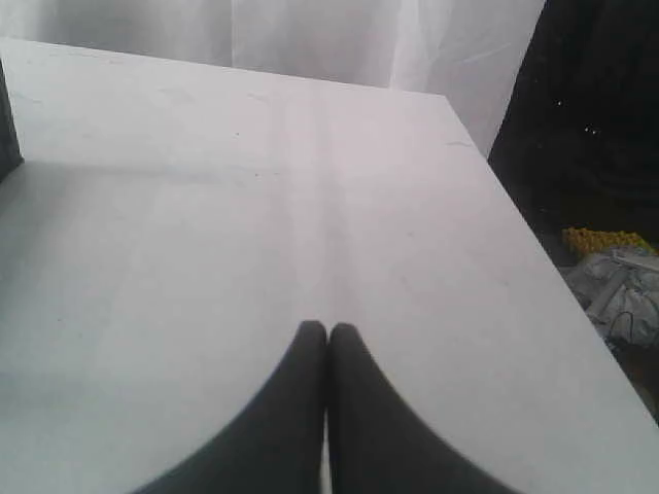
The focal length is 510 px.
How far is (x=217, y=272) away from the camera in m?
0.363

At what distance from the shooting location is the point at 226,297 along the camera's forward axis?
0.344 meters

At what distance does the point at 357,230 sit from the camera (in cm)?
43.4

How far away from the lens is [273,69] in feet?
2.646

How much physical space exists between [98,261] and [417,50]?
2.028ft

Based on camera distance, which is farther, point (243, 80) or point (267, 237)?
point (243, 80)

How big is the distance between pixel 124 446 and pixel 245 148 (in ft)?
1.086

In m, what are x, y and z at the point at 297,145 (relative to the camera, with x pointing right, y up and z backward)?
(-0.034, 0.086, -0.547)

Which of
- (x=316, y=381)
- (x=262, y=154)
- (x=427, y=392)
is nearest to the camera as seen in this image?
(x=316, y=381)

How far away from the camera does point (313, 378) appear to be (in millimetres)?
89

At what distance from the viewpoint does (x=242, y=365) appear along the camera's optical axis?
0.301m

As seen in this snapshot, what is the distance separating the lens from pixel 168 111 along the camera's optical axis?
1.870 ft

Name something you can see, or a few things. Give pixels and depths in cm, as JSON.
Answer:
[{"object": "white curtain", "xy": [340, 42], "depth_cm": 79.0}]

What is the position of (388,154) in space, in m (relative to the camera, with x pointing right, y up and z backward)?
(0.067, 0.078, -0.562)

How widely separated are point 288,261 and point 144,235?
0.111m

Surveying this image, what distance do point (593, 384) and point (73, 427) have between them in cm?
30.7

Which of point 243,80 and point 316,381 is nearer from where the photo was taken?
point 316,381

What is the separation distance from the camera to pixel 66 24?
0.742 m
